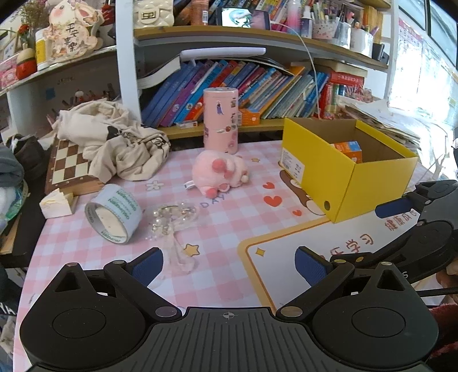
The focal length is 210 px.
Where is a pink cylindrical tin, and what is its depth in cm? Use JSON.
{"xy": [220, 118], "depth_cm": 46.3}
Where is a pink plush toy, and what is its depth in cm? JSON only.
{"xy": [219, 173], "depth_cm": 36.1}
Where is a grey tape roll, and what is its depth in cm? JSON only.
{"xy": [114, 213], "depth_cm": 24.8}
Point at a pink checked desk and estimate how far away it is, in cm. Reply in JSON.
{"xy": [229, 217], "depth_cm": 34.8}
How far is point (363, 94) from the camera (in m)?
0.683
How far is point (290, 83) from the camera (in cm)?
61.3
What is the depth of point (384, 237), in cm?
30.6
